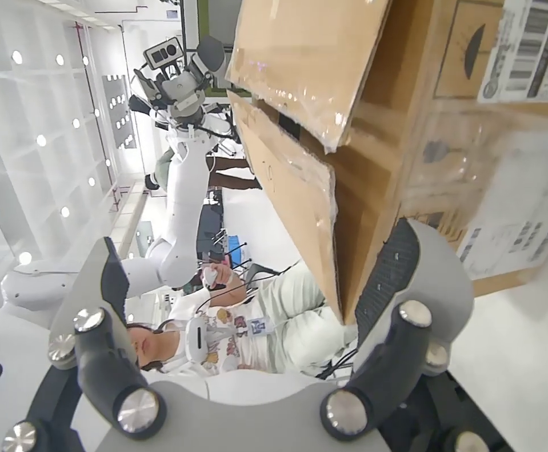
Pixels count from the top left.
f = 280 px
How distant is the surface at column 197, row 190 from the surface at column 106, row 288? Roughly is fine. The surface at column 106, row 288 and the surface at column 197, row 190 are 53 centimeters apart.
Check which of the surface at column 130, row 120 and the surface at column 233, row 316 is farther from the camera. Seen from the camera, of the surface at column 130, row 120 and the surface at column 233, row 316 the further one is the surface at column 130, row 120.
please estimate depth for the surface at column 197, row 190
Roughly is fine. The surface at column 197, row 190 has a depth from the camera of 60 centimeters.
Depth reading at the surface at column 337, row 51? Roughly is fine. The estimated depth of the surface at column 337, row 51 from the camera is 12 centimeters.
Work out how far the surface at column 101, row 230 is from the camera's viewpoint. Roughly is fine. The camera is separated from the surface at column 101, row 230 by 612 centimeters.
If I'm looking through this camera, how far away is the surface at column 398, row 241? Roughly is fine. The z-distance from the camera to the surface at column 398, row 241 is 10 centimeters.
Depth reading at the surface at column 106, row 288? Roughly is fine. The surface at column 106, row 288 has a depth from the camera of 9 centimeters.
